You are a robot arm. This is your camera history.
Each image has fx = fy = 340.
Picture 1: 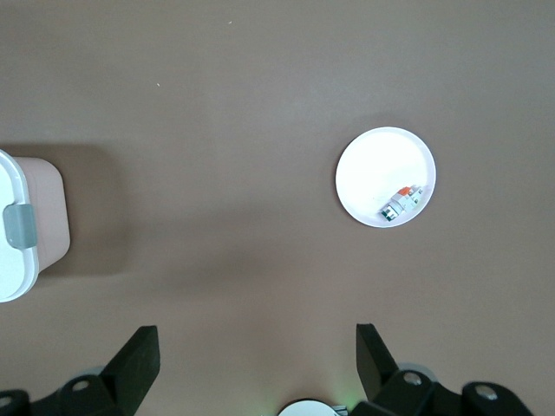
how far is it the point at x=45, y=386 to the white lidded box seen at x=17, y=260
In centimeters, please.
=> 37.5
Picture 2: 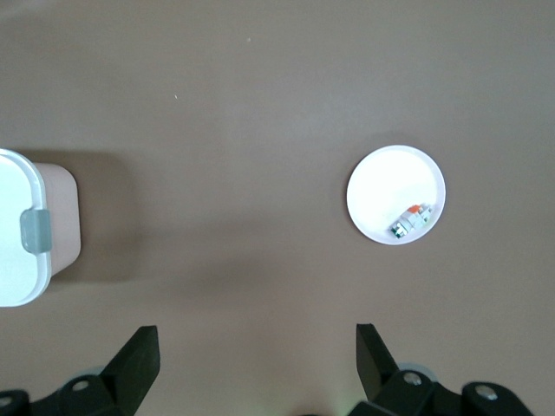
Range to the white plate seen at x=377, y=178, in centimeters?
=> 62.9
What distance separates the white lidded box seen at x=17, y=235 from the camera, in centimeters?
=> 49.1
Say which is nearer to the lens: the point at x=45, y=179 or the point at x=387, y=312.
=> point at x=45, y=179
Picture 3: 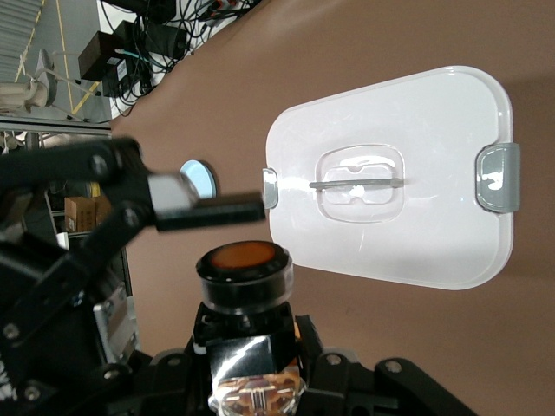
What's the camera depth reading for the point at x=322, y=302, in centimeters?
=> 66.5
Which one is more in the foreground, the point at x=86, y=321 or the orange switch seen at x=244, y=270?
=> orange switch seen at x=244, y=270
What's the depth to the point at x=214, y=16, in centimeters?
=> 78.7
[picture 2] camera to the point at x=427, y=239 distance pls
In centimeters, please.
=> 65.1
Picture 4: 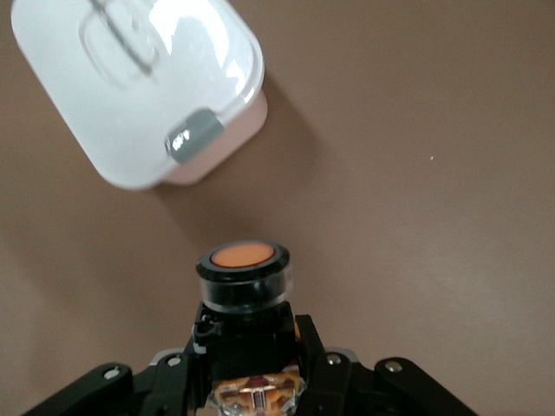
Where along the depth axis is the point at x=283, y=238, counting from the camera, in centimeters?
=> 48.8
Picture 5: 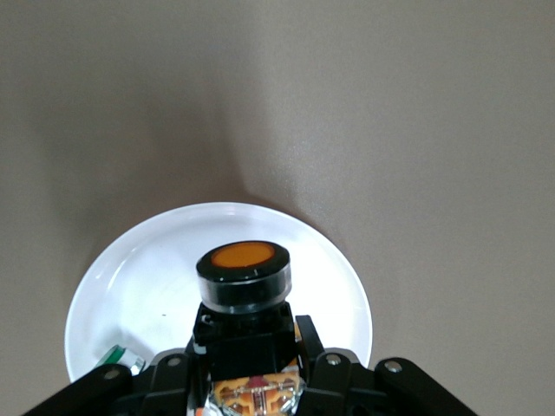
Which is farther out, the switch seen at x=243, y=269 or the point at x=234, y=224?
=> point at x=234, y=224
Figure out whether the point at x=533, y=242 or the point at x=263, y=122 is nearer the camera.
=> point at x=263, y=122
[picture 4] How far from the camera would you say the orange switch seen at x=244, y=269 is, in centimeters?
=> 12.4
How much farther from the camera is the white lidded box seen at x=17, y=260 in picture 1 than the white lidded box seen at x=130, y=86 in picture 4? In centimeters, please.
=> 10.5
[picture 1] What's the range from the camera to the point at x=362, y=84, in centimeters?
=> 60.2
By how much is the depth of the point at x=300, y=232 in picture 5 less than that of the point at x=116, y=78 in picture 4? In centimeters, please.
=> 19.3
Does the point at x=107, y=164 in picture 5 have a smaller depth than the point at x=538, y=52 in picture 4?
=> yes
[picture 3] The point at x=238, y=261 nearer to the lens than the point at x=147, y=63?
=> yes
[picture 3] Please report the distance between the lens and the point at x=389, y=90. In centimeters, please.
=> 38.4
